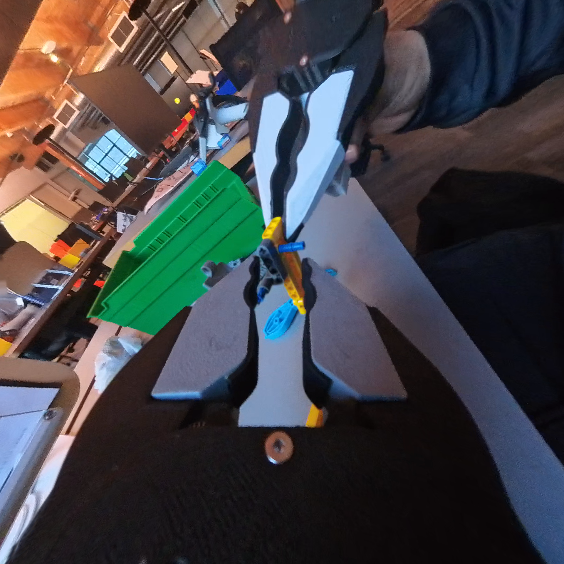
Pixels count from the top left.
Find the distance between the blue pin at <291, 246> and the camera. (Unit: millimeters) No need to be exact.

146 millimeters.

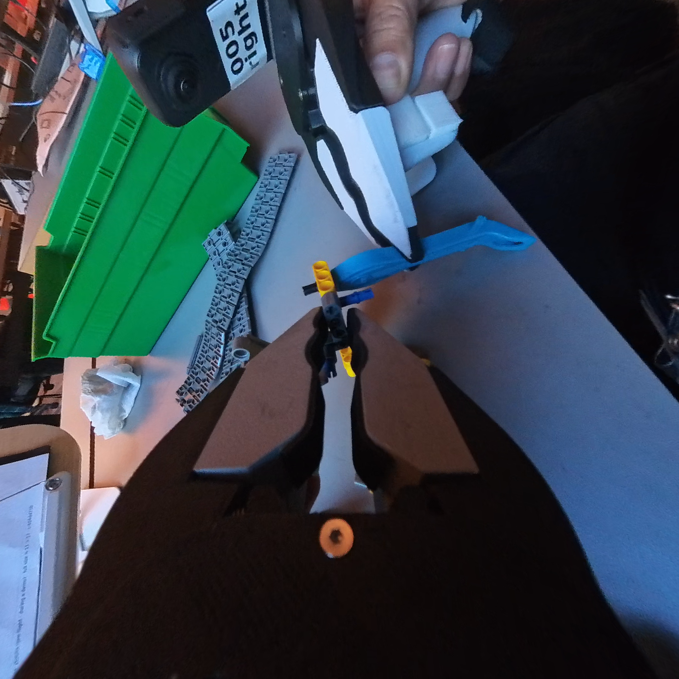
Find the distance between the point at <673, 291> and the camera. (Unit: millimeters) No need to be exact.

178 millimeters.

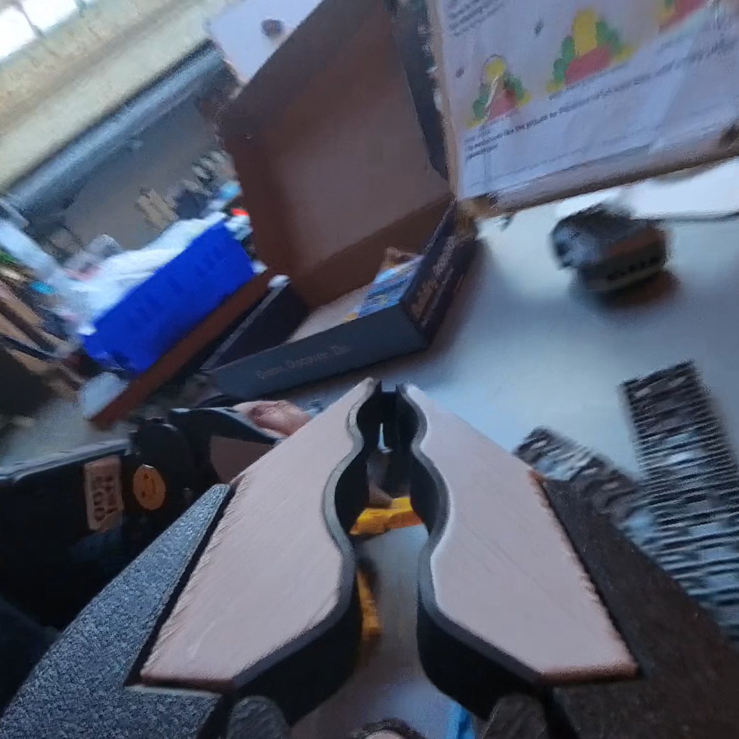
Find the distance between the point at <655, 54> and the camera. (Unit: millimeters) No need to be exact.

351 millimeters.

